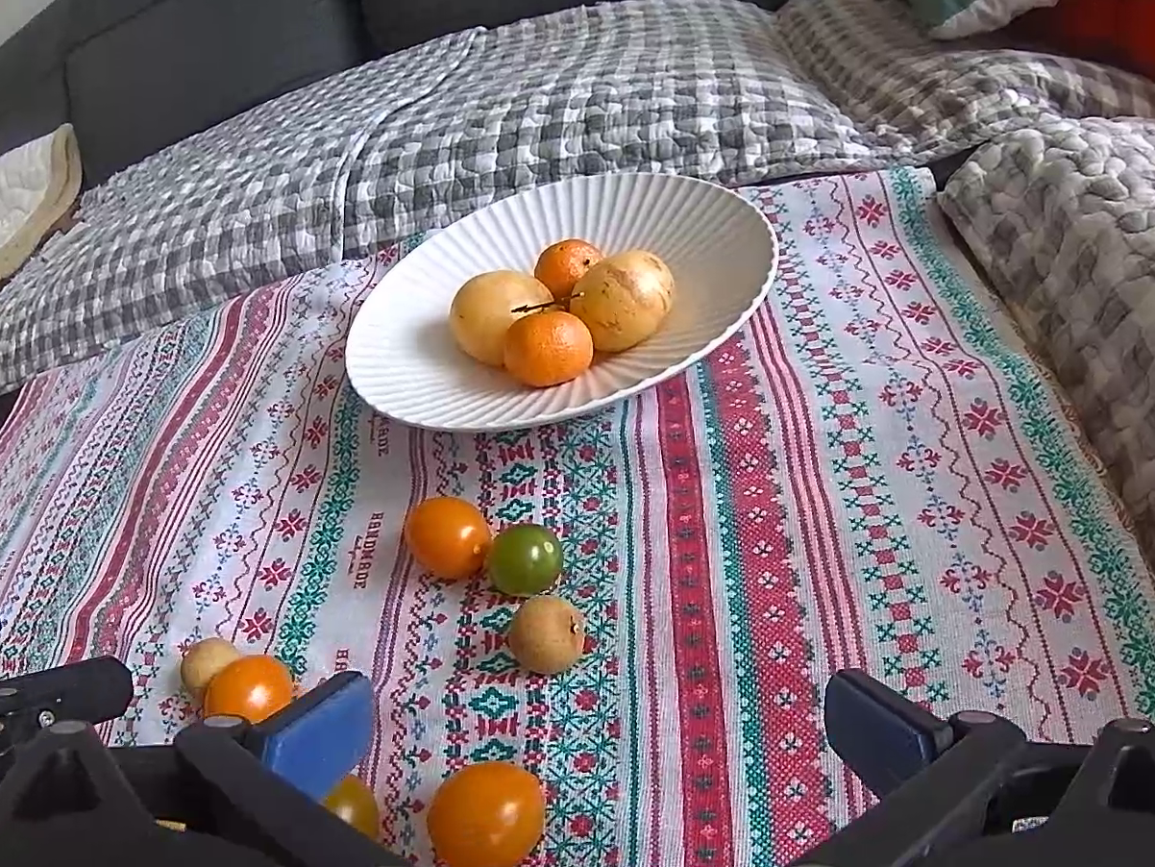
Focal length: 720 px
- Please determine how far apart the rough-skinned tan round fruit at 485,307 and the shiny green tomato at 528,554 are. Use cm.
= 13.0
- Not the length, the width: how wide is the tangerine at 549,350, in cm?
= 3.9
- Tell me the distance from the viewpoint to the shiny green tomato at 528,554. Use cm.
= 24.9
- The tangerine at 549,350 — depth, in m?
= 0.295
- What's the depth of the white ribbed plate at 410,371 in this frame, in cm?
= 32.6
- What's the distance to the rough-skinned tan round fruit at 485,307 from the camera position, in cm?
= 31.5
